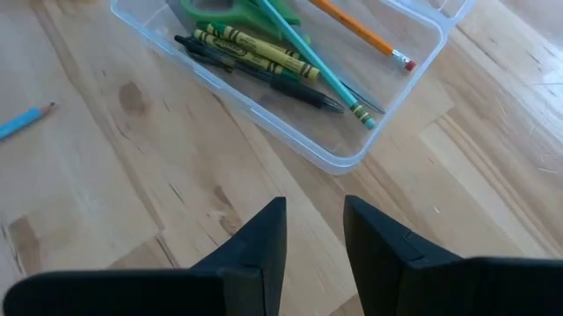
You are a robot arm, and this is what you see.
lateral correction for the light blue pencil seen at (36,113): left
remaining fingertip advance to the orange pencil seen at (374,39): 5.4 in
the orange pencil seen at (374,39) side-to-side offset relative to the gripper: right: 2.2 in
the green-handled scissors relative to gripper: left: 1.7 in, then up: 3.3 in, then forward: 6.0 in
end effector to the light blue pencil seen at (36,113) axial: 4.6 in
